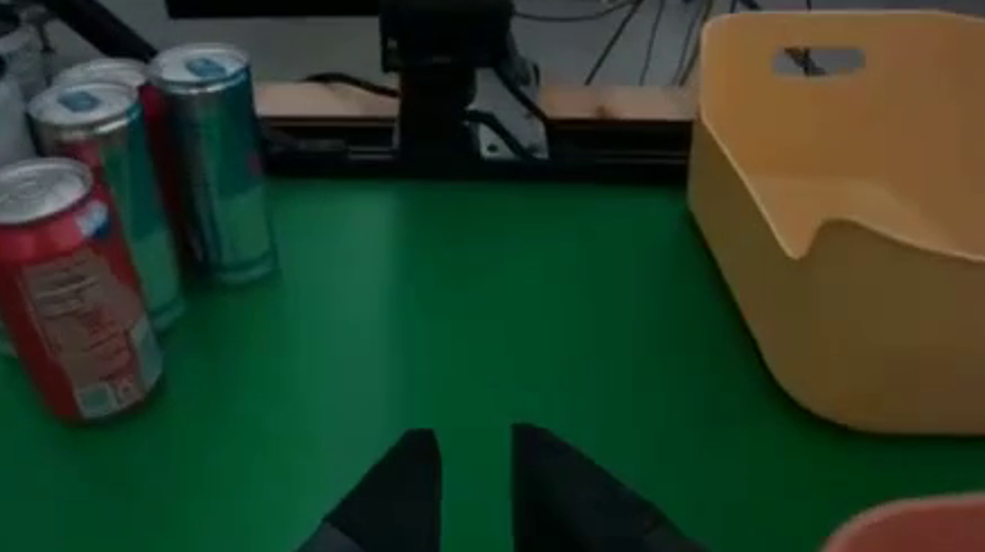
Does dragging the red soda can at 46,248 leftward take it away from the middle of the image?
yes

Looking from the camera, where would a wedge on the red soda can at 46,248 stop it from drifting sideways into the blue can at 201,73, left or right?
right

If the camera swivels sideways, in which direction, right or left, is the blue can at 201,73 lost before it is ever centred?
right

